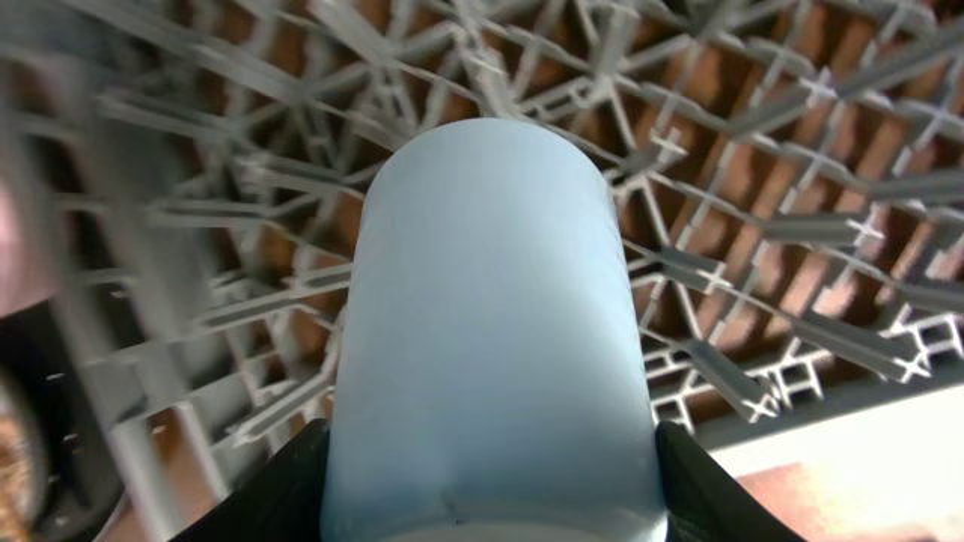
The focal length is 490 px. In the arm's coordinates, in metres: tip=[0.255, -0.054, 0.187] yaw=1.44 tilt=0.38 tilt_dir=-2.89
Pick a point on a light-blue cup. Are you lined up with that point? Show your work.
Light-blue cup: at (493, 449)
Spot straight below the gripper: (476, 448)
Gap right in the image ≈ 0.006 m
Gap up in the image ≈ 0.013 m
Image right, in the arm's axes = (cos(yaw), sin(yaw)) = (cos(1.44), sin(1.44)) = (0.130, 0.991)
Image up, in the arm's axes = (-sin(yaw), cos(yaw)) = (-0.991, 0.130)
Move = gap right * image right + gap up * image up = 0.006 * (0.130, 0.991) + 0.013 * (-0.991, 0.130) = (-0.012, 0.008) m
Target = tip + move = (0.255, -0.054) + (-0.012, 0.008) = (0.243, -0.046) m
Distance to move = sqrt((-0.012)^2 + 0.008^2) = 0.014 m
Lined up (within 0.02 m)? 0.014 < 0.02, so yes
